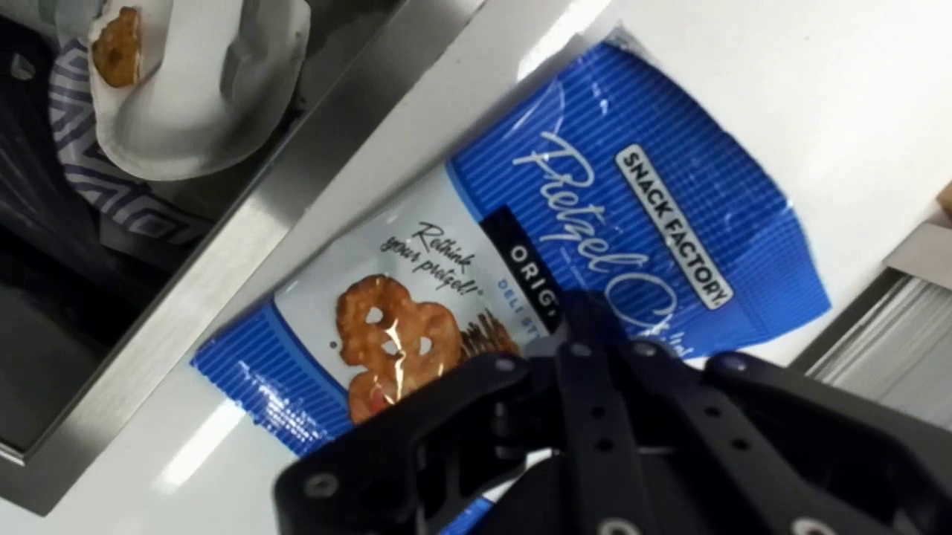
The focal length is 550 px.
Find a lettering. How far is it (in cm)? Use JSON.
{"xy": [673, 227], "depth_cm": 16.2}
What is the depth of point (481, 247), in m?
0.170
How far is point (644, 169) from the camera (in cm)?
15.9
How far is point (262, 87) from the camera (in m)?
0.320
